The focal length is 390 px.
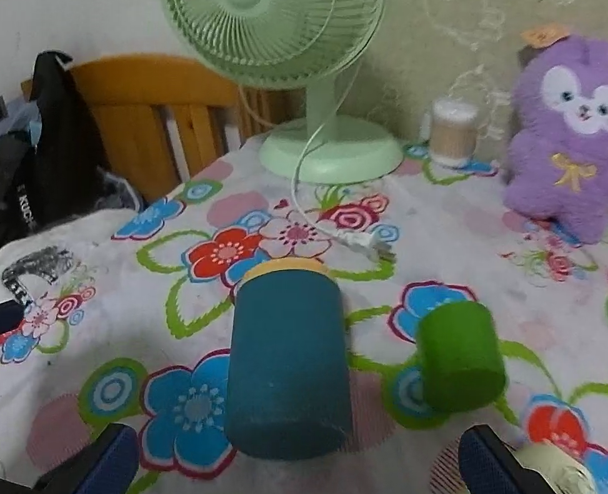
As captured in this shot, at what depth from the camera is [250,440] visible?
16.5cm

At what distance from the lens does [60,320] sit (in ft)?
0.919

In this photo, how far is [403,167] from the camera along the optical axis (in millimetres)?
438

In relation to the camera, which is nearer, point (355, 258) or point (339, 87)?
point (355, 258)

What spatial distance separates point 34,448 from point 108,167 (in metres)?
0.855

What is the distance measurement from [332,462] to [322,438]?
0.033 meters

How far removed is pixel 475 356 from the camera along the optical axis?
18.1 cm

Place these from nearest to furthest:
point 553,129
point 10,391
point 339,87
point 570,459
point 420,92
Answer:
point 570,459 < point 10,391 < point 553,129 < point 339,87 < point 420,92

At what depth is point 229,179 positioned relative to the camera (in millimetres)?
436

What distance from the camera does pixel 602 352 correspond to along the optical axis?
0.223 meters

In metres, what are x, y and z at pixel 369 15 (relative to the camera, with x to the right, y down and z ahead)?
(0.053, -0.195, 0.276)

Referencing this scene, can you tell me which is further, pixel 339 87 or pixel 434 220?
pixel 339 87

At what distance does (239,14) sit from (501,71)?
0.976ft

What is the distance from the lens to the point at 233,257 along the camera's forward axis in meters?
0.325

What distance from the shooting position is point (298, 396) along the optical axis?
163 mm

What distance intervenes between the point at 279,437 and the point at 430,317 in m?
0.110

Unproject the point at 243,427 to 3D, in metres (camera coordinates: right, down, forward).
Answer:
(-0.028, 0.081, 0.160)

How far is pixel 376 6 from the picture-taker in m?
0.268

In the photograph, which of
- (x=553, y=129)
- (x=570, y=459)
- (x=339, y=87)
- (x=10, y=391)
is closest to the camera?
(x=570, y=459)

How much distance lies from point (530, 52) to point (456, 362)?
375mm

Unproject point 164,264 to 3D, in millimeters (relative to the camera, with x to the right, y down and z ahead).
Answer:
(-123, 12, 325)

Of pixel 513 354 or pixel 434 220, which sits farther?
pixel 434 220

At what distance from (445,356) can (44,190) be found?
868 mm
